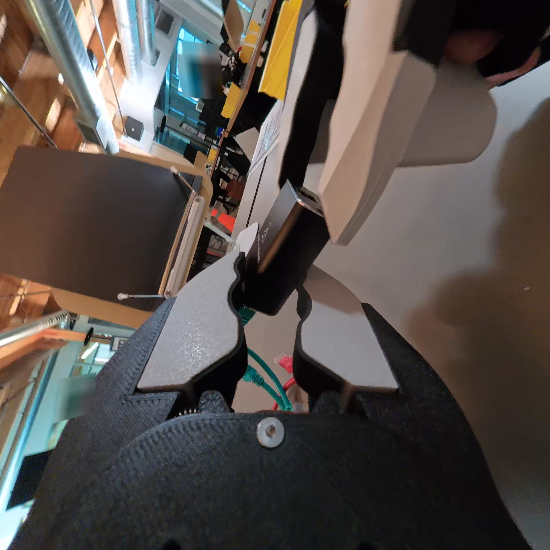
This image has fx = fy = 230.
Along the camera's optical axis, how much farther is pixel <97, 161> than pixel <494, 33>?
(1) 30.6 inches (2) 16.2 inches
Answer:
2
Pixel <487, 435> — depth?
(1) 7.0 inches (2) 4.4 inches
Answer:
2
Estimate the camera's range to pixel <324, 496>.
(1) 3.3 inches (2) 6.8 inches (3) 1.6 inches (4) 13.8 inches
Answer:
3
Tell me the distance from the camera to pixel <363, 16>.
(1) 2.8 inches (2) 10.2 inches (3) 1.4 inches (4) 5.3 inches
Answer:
1
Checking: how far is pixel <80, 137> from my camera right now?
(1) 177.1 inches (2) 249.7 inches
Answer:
1
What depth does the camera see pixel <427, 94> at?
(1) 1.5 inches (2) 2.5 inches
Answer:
2
